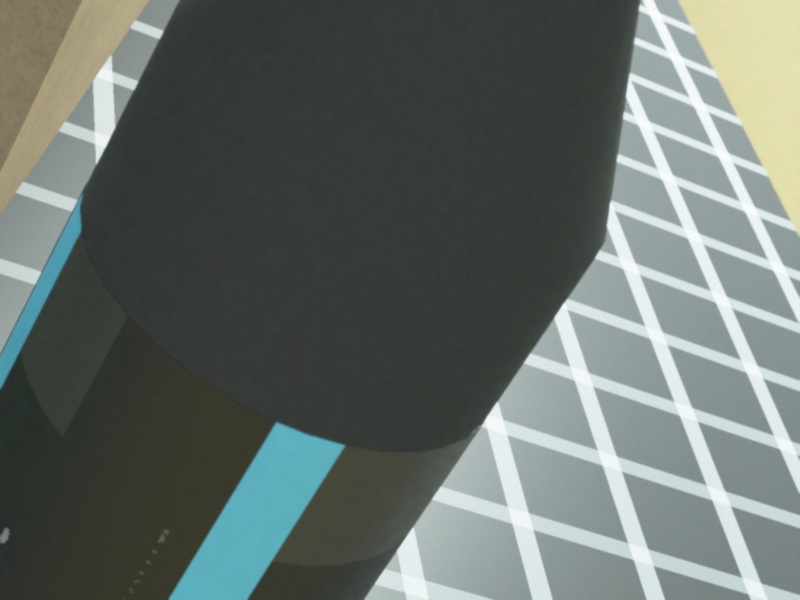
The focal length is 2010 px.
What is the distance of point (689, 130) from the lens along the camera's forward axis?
2.928 feet

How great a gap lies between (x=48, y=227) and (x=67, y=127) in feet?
0.194

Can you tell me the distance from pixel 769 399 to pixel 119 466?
17.86 inches

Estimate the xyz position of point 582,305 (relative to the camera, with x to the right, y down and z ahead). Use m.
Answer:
(0.065, 0.002, 0.713)

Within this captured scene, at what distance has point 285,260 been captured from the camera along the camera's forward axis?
286mm

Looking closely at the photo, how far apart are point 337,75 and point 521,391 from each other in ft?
1.229

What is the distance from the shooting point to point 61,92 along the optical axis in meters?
0.568

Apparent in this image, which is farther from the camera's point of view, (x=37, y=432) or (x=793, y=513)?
(x=793, y=513)

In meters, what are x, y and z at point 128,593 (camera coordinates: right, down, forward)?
(-0.043, 0.046, 0.318)

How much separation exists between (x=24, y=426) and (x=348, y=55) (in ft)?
0.283

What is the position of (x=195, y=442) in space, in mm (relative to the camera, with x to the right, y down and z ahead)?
(-31, 21, 303)

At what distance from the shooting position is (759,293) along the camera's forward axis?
31.26 inches

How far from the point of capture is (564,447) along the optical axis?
633 millimetres

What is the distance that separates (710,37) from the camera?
3.528 meters

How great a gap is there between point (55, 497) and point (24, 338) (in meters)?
0.027

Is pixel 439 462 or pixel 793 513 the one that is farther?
pixel 793 513

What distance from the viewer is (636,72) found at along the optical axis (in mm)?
916

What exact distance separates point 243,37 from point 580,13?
0.048 meters

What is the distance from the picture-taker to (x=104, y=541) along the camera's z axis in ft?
1.034

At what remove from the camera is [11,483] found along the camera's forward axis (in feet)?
1.063
